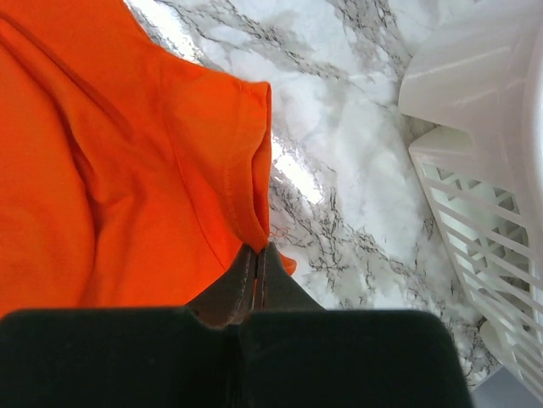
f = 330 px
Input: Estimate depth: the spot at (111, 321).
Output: 3.3 centimetres, roughly.
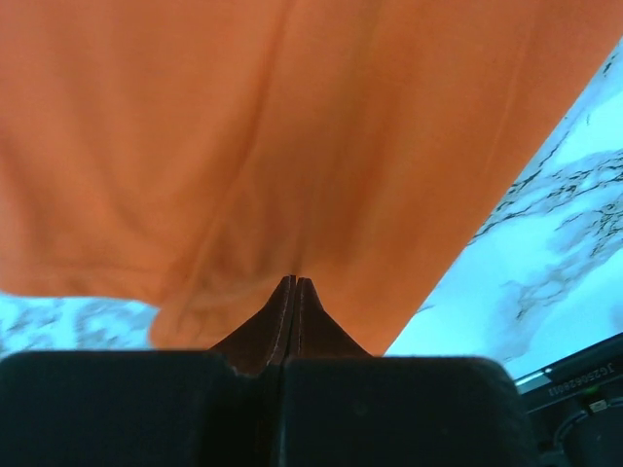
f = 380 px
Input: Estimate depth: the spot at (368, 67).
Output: 12.2 centimetres, roughly.
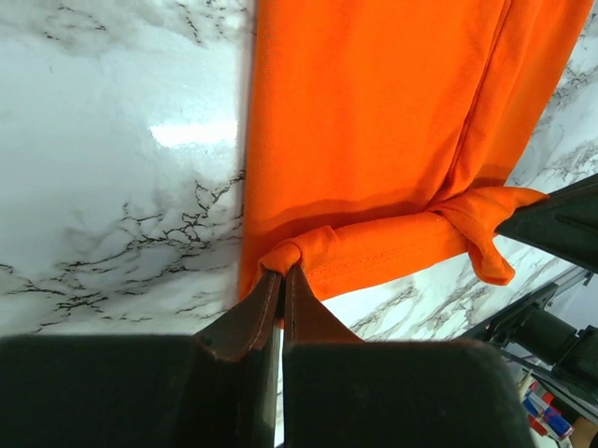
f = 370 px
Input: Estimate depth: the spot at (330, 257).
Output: 16.3 centimetres, roughly.
